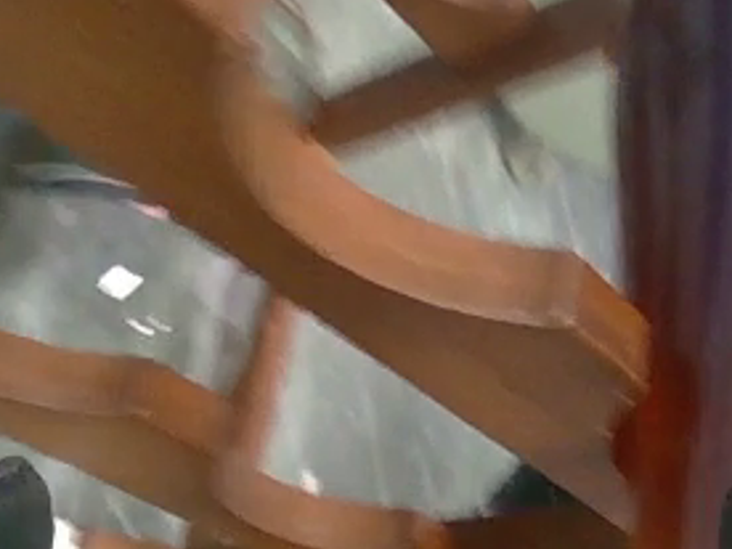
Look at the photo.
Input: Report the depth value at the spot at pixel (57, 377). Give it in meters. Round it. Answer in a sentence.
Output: The spot at pixel (57, 377) lies at roughly 0.25 meters from the camera.
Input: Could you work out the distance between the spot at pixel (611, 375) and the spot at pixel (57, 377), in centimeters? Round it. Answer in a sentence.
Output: The direct distance between the spot at pixel (611, 375) and the spot at pixel (57, 377) works out to 12 centimeters.
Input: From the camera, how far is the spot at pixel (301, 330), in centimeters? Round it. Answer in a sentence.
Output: The spot at pixel (301, 330) has a depth from the camera of 52 centimeters.
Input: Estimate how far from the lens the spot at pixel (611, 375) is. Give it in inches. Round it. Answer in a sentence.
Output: The distance from the camera to the spot at pixel (611, 375) is 8 inches.
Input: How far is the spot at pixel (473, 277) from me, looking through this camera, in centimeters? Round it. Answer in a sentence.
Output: Seen from the camera, the spot at pixel (473, 277) lies at a depth of 19 centimeters.
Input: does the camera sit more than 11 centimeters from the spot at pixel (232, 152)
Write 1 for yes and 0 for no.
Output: 1
